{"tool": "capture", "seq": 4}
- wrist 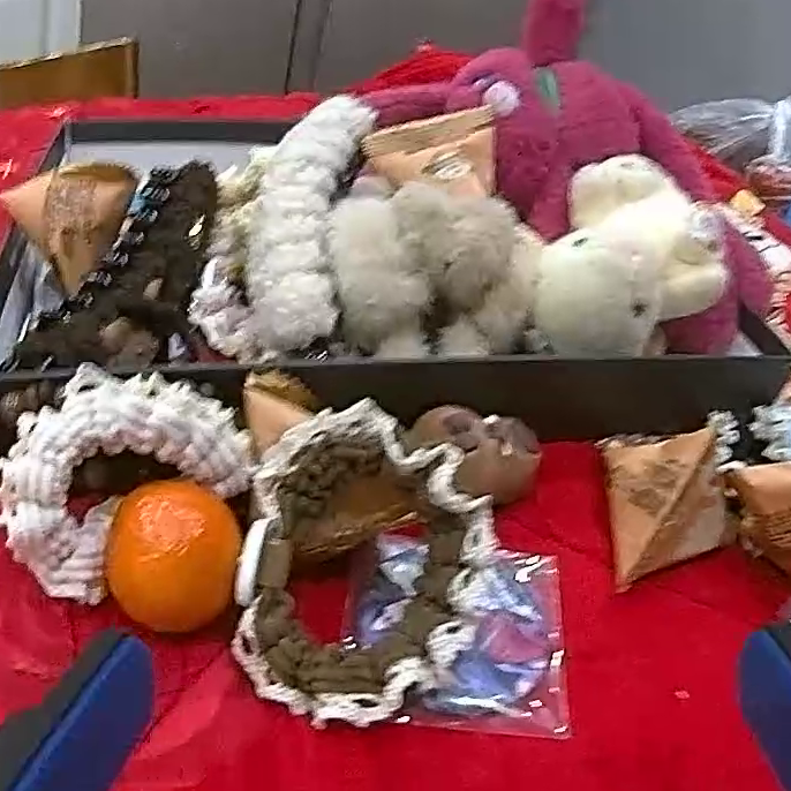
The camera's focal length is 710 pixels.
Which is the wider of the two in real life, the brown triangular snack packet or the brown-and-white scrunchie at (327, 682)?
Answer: brown-and-white scrunchie
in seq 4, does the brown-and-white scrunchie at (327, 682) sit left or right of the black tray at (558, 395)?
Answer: left
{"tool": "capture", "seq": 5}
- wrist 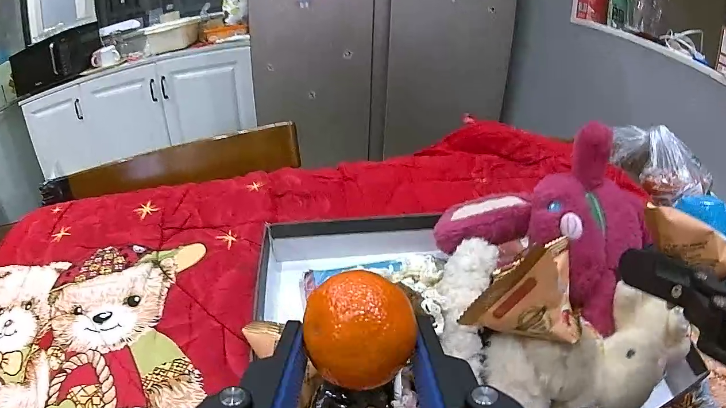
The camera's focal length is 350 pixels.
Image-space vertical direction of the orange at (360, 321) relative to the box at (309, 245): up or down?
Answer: down
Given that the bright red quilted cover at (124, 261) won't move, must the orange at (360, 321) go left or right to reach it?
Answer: left
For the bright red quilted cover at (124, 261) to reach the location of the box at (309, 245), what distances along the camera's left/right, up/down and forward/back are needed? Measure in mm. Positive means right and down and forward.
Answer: [187, -16, -5]
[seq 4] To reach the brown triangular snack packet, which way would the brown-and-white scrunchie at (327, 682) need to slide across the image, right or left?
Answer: right
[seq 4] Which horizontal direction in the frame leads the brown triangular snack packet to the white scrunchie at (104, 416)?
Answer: left
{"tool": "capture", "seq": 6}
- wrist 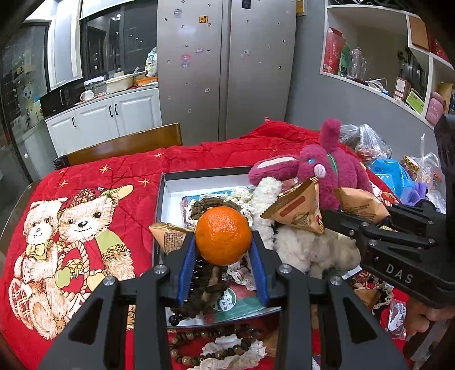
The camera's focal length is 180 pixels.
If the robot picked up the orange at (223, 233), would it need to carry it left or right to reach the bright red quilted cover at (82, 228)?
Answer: left
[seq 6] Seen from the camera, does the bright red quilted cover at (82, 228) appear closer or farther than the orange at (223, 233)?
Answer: farther
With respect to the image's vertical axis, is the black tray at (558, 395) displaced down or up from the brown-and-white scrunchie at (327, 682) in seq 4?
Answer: up
